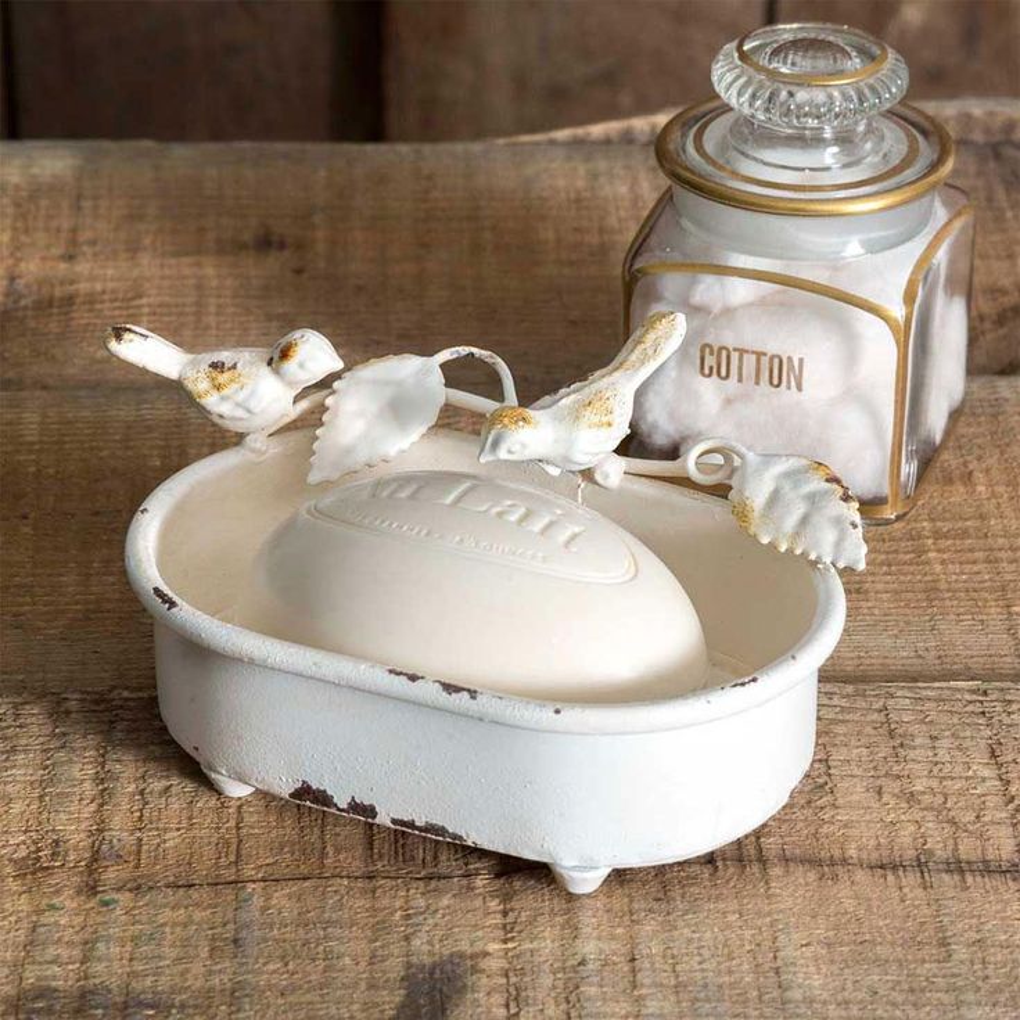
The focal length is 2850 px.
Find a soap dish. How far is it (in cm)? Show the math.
Pixel: (459, 724)
Edge pixels: (154, 629), (814, 735)
Span in pixels = √((814 − 154)² + (735 − 629)²) = 668 px
Physical span ≈ 14.0 cm
Distance from the camera = focal length × physical span / span in pixels = 2850 × 14.0 / 668 = 59.7 cm
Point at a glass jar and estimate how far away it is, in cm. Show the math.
Pixel: (807, 265)
Edge pixels: (794, 28), (865, 514)
Span in pixels = √((865 − 794)² + (514 − 28)²) = 491 px
Physical span ≈ 12.3 cm
Distance from the camera = focal length × physical span / span in pixels = 2850 × 12.3 / 491 = 71.4 cm
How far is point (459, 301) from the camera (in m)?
0.840
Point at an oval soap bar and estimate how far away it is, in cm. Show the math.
Pixel: (478, 592)
Edge pixels: (262, 550), (703, 638)
Span in pixels = √((703 − 262)² + (638 − 550)²) = 450 px
Physical span ≈ 9.5 cm
Distance from the camera = focal length × physical span / span in pixels = 2850 × 9.5 / 450 = 60.2 cm
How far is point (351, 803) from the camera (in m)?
0.607
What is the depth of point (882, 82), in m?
0.710
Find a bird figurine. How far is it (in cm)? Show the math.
Pixel: (237, 376)
Edge pixels: (107, 348), (323, 395)
Span in pixels = √((323 − 107)² + (395 − 348)²) = 221 px
Physical span ≈ 5.0 cm
Distance from the camera = focal length × physical span / span in pixels = 2850 × 5.0 / 221 = 64.5 cm
